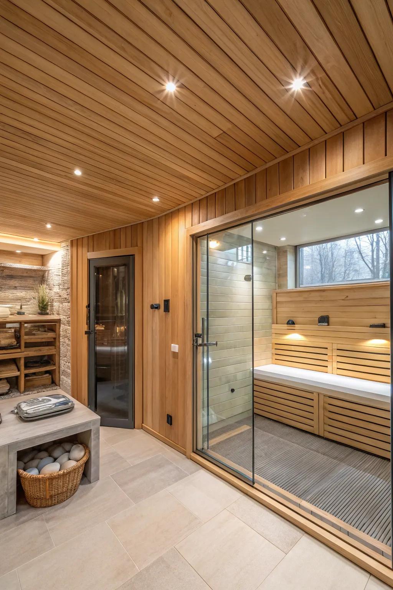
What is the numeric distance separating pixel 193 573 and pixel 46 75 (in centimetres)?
272

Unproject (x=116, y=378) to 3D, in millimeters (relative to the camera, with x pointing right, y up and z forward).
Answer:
(-1014, -1063, 3697)

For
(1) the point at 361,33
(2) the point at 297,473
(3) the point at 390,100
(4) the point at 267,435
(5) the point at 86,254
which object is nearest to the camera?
(1) the point at 361,33

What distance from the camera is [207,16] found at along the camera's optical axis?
111 cm

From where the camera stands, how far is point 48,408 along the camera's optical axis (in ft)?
8.27

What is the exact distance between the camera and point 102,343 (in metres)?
3.82

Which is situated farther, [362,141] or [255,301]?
[255,301]

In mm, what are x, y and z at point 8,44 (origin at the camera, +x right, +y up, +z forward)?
(-782, 1043, 1209)

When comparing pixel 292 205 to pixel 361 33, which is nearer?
pixel 361 33

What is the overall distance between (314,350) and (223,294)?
6.34 ft

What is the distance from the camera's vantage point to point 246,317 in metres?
2.67

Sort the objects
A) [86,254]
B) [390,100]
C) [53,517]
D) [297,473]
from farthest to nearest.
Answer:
[86,254] > [297,473] > [53,517] > [390,100]

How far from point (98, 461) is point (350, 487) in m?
2.18

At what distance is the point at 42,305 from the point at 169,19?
4.65 metres

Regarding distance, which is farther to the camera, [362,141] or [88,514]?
[88,514]

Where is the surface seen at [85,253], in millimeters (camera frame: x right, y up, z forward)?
(-1616, 600, 4223)

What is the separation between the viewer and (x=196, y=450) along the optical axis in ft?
9.41

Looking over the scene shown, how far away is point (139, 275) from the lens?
3570mm

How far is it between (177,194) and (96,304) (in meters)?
1.95

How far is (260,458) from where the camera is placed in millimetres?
2895

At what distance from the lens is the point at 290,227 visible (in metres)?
3.62

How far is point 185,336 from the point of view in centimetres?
292

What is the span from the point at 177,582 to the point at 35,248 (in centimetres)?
459
